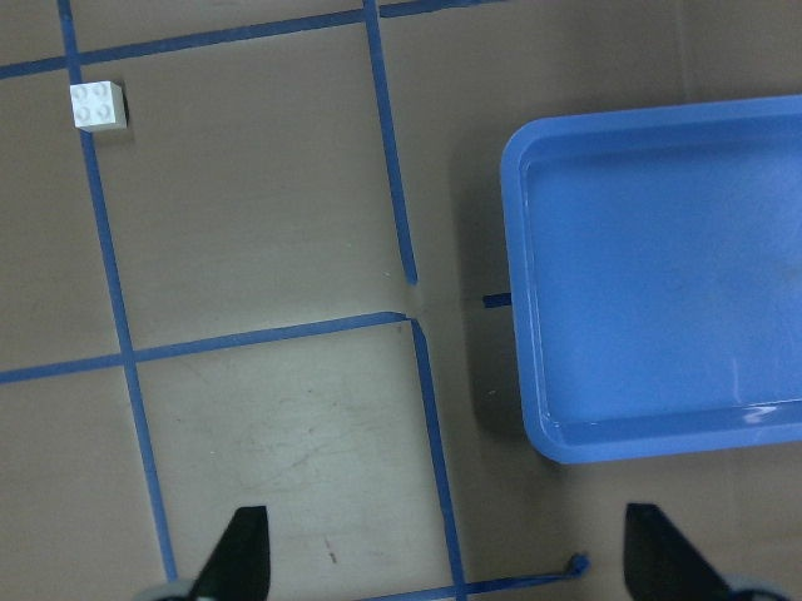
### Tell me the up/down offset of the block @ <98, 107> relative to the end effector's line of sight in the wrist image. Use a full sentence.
In the tool frame, the up-or-down offset from the tool line to the block @ <98, 107> is 175mm up.

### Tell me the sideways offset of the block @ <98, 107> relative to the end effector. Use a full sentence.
I need to move sideways to line up with the block @ <98, 107>, and the move is 250mm to the left.

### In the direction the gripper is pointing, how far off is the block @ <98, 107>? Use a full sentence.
Moving straight along its axis, the tool tip reaches the level of the block @ <98, 107> after 305mm.

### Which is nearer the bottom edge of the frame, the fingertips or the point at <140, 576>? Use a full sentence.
The point at <140, 576> is nearer the bottom of the frame than the fingertips.

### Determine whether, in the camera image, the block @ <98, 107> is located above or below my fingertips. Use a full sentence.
The block @ <98, 107> appears above the fingertips in the camera image.

